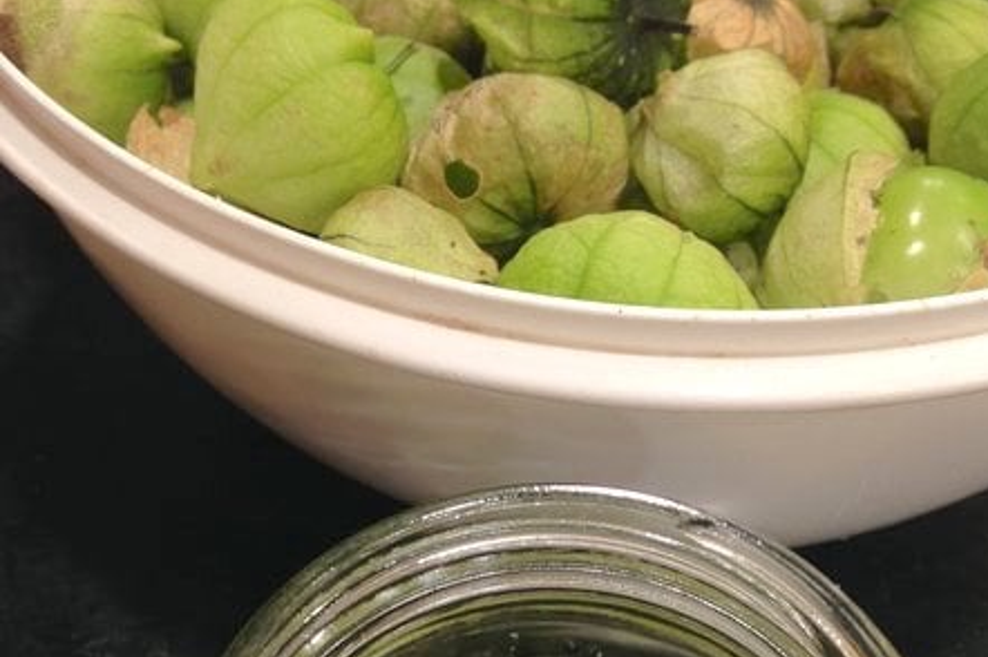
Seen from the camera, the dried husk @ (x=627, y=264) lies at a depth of 39.3 centimeters.
